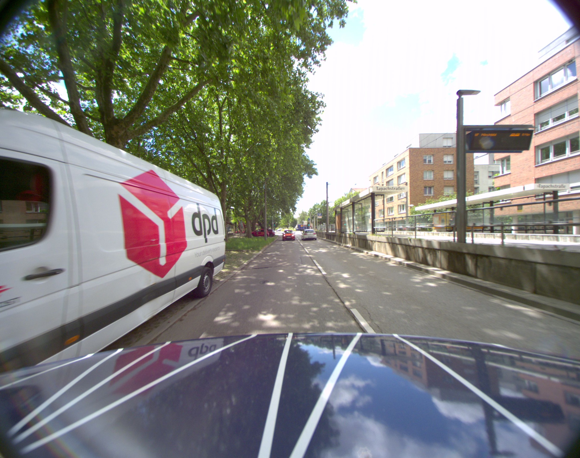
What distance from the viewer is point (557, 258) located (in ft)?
13.0

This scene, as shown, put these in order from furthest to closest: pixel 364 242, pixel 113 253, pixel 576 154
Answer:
pixel 576 154 → pixel 364 242 → pixel 113 253

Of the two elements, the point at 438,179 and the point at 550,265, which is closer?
the point at 550,265

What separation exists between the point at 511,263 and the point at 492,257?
423mm

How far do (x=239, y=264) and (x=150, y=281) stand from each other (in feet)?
22.6

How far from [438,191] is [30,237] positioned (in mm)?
43974

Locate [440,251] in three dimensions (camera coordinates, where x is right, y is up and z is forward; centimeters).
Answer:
(462, -61, 632)

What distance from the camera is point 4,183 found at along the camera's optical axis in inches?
57.3

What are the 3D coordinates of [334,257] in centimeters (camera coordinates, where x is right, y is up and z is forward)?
(243, -145, 1130)

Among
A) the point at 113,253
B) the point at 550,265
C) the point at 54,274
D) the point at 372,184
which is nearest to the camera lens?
the point at 54,274

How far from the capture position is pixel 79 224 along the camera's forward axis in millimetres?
1931

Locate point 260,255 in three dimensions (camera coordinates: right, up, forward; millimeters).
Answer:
(-1995, -1569, 13371)

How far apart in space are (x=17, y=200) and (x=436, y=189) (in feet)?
144

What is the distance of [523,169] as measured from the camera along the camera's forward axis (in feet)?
59.4

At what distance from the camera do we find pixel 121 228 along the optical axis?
2402 mm

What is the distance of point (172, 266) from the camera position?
131 inches

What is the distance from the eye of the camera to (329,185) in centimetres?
2600

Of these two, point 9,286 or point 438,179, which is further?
point 438,179

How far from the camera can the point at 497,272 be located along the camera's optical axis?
14.8ft

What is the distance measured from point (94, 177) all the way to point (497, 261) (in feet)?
23.5

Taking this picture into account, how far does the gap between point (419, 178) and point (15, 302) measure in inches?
1678

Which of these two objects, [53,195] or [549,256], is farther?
[549,256]

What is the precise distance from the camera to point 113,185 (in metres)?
2.36
